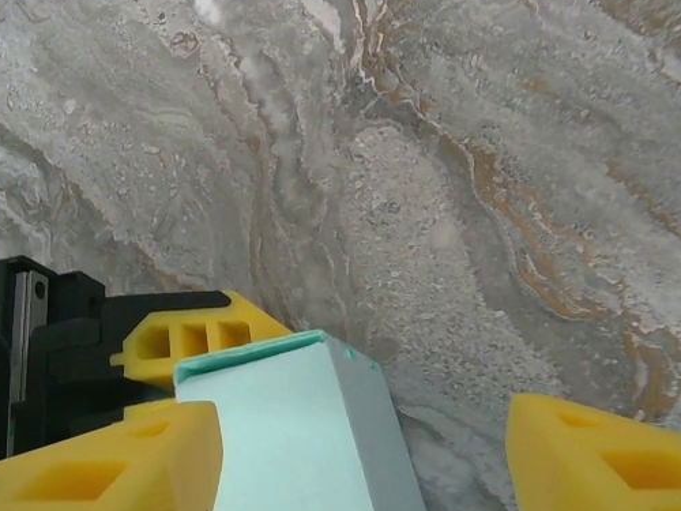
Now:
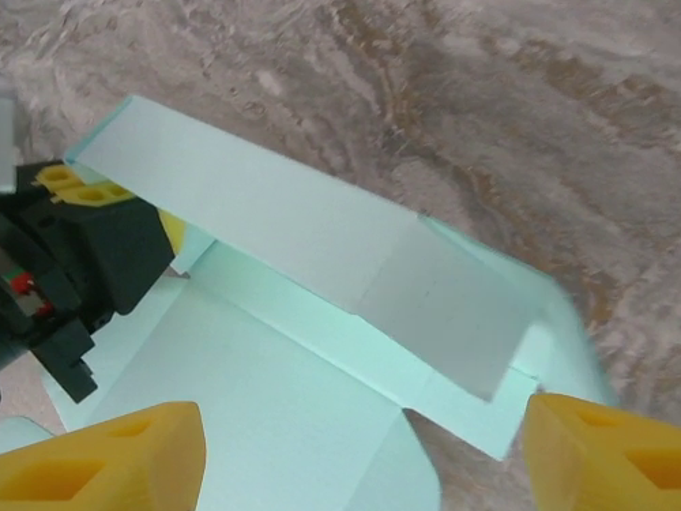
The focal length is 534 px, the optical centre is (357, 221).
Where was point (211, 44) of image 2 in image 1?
out of view
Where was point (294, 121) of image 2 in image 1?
[232, 62]
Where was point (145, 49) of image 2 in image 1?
out of view
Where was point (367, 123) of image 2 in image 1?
[325, 66]
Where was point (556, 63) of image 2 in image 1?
out of view
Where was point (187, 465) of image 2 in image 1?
on the gripper
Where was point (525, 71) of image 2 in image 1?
out of view
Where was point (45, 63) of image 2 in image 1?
out of view
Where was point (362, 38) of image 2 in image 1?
out of view
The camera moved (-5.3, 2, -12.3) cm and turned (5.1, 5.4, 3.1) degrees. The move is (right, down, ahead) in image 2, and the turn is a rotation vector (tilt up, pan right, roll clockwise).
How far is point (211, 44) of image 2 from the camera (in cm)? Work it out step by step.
Same point in image 1: out of view, so can't triangulate
Depth ≈ 46.5 cm
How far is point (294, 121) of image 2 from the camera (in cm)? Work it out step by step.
Same point in image 1: (232, 62)
Lens distortion: small
Without the rotation = (232, 62) rotated by (-5.1, -5.4, -3.1) degrees = (174, 117)
Disparity in x = 174 - 294 = -120 px
Pixels from centre = 174 - 357 = -183 px
Depth = (focal length × move right - pixels from centre × move ahead) / disparity = (534 × (-5.3) - (-183) × (-12.3)) / (-120) = (-2830.2 - 2250.9) / (-120) = -5081.1 / (-120) = 42.3 cm
